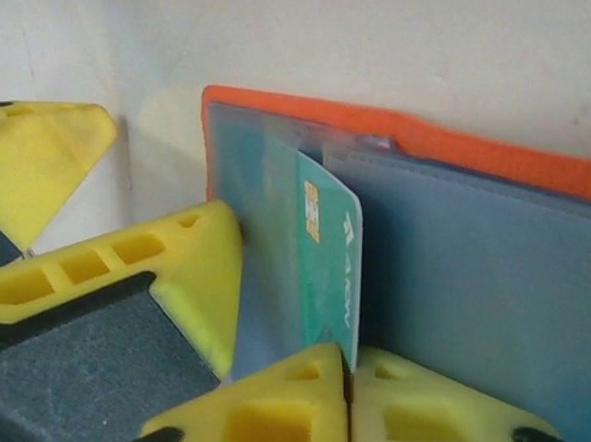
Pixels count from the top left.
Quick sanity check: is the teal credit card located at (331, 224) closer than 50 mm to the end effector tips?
yes
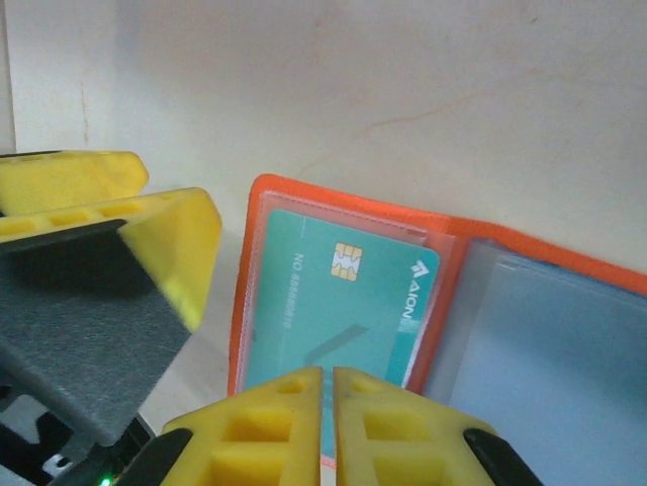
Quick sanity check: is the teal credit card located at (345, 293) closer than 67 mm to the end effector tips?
yes
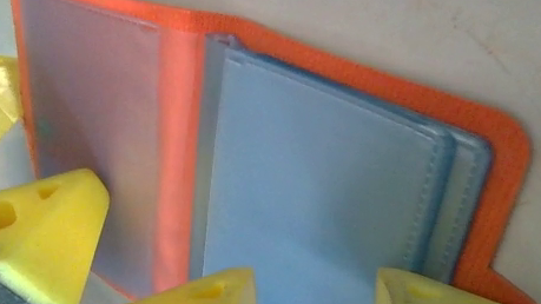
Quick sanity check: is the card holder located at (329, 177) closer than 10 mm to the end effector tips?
no
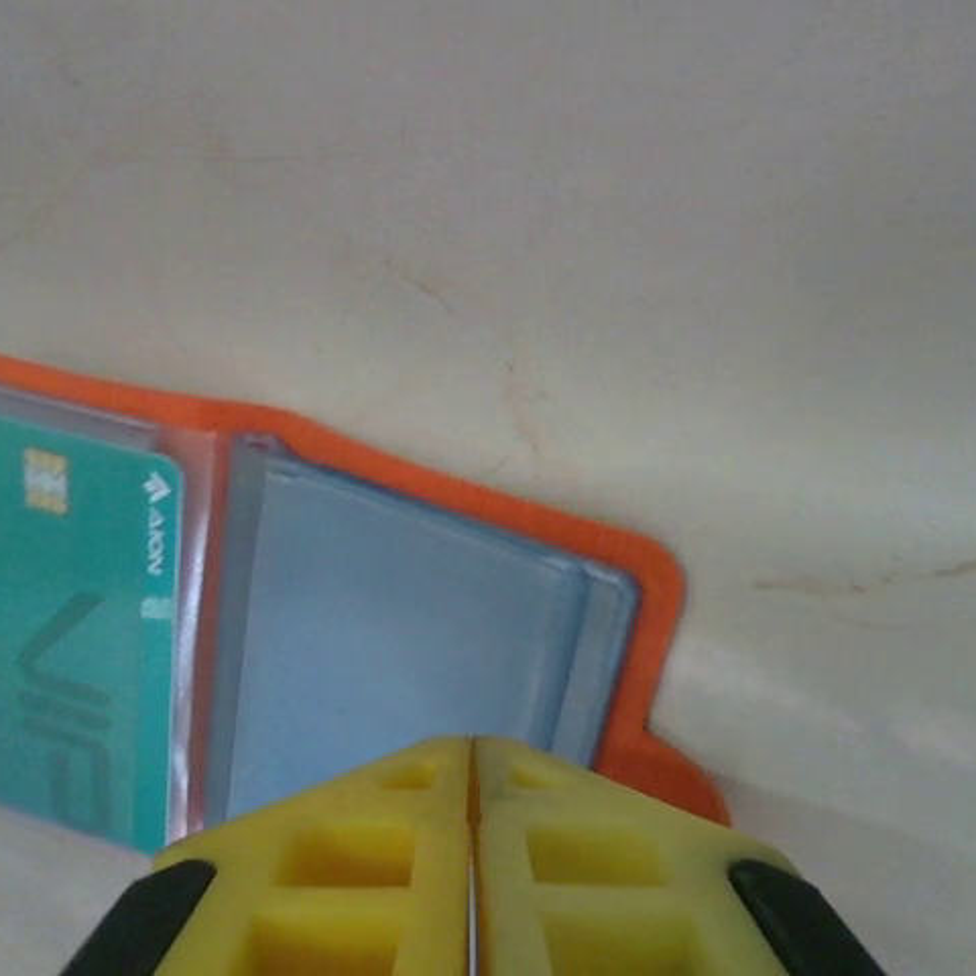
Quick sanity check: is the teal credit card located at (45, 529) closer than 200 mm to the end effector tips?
yes
